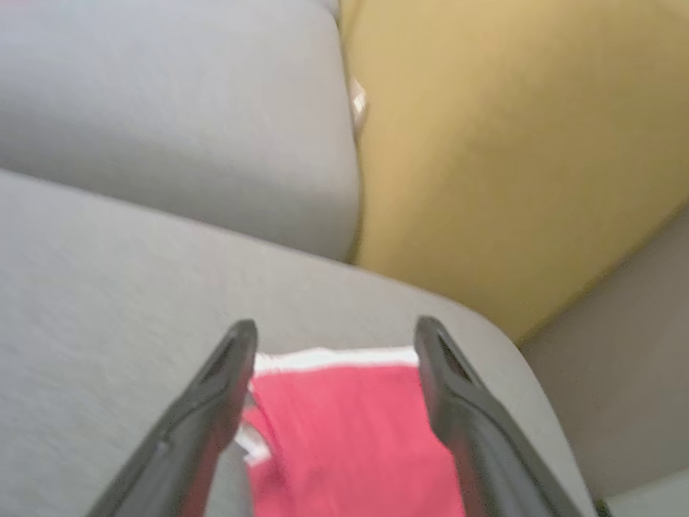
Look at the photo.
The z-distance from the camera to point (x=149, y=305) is 23.0 cm.
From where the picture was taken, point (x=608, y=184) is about 44.5 cm away.
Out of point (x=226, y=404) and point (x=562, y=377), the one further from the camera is point (x=562, y=377).
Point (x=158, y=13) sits 54.7 cm from the camera.
